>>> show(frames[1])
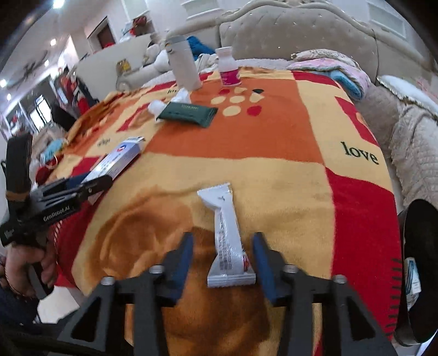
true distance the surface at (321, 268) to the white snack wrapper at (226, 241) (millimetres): 70
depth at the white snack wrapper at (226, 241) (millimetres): 112
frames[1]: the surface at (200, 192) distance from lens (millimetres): 152
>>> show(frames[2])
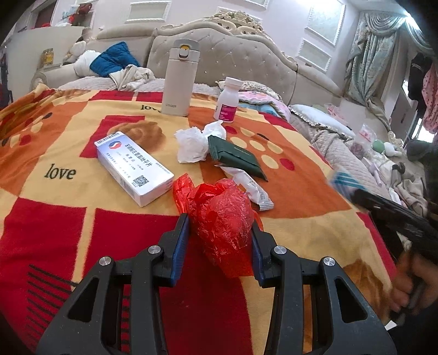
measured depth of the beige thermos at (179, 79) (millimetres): 292
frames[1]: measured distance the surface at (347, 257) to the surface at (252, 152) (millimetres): 141
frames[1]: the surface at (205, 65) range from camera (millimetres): 1075
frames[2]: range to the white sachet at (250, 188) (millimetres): 195
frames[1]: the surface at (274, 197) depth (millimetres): 137
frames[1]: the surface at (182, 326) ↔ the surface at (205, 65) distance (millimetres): 1510
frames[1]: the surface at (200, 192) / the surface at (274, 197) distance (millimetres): 65
